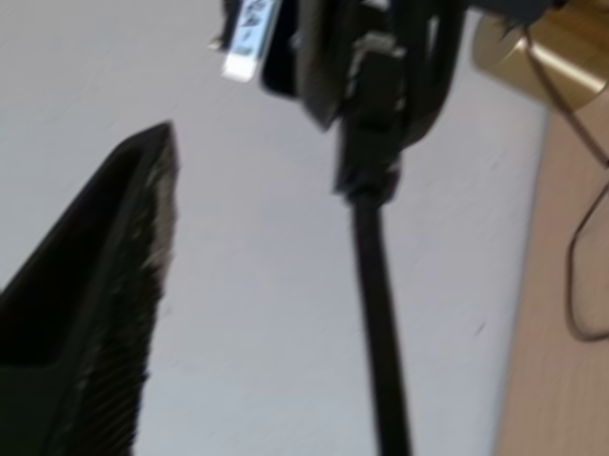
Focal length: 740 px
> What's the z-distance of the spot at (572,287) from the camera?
61.1 centimeters
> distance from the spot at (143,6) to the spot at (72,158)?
16.0 centimeters
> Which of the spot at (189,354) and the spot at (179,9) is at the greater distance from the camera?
The spot at (179,9)
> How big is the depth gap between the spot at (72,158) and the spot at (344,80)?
45.1 centimeters
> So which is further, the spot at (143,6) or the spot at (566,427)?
The spot at (143,6)
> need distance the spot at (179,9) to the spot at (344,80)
56.2 centimeters
